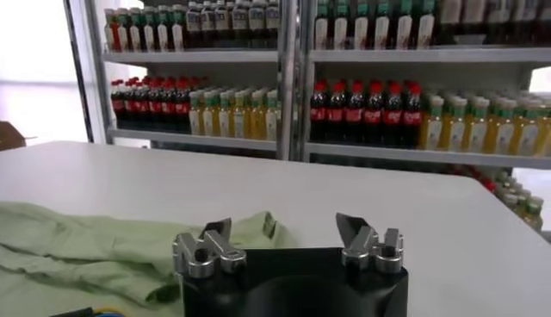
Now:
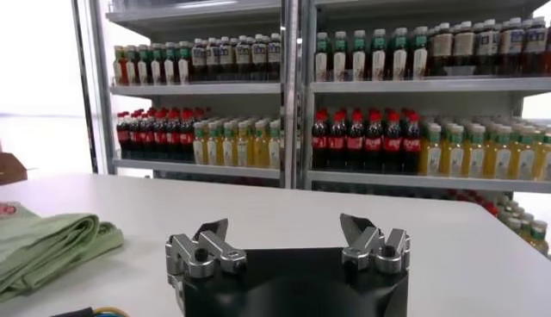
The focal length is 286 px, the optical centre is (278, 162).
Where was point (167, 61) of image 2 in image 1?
[160, 26]
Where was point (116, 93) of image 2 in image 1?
[109, 60]
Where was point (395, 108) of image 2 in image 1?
[397, 79]
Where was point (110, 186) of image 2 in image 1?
[106, 157]
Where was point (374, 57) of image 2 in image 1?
[378, 23]
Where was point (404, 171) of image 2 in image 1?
[402, 145]
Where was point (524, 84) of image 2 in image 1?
[535, 55]
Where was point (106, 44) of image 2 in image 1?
[97, 7]
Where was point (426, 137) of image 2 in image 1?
[427, 110]
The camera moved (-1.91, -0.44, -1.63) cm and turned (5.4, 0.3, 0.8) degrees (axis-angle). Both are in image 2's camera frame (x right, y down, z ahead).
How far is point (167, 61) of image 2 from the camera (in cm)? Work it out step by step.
In image 1: (160, 26)
Lens distortion: small
Corrected for the turn = (160, 26) rotated by (-5.4, -0.3, -0.8) degrees = (161, 59)
Disparity in x = 161 - 167 = -6 px, too small to triangulate
Depth by eye ≈ 130.6 cm
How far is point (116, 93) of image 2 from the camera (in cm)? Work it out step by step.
In image 1: (109, 60)
Lens distortion: small
Corrected for the turn = (109, 60) rotated by (-5.4, -0.3, -0.8) degrees = (111, 92)
Disparity in x = 111 - 116 = -5 px, too small to triangulate
Depth by eye ≈ 140.6 cm
